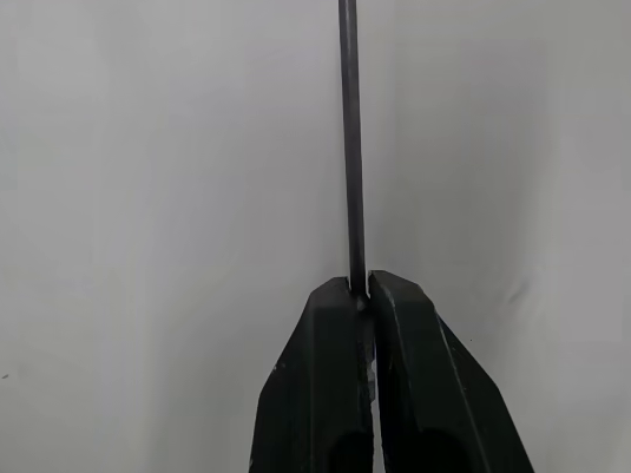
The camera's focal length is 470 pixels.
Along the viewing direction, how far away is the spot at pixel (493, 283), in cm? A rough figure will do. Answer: Maybe 12 centimeters.
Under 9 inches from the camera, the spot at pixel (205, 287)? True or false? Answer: True.
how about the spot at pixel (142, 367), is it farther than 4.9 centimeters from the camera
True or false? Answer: True.
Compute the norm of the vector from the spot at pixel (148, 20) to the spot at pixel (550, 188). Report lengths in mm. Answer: Somewhere around 104 millimeters.
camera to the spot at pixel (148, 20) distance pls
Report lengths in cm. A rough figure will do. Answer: I'd say 10 centimeters.
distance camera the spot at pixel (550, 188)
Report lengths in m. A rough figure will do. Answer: 0.12 meters or so.
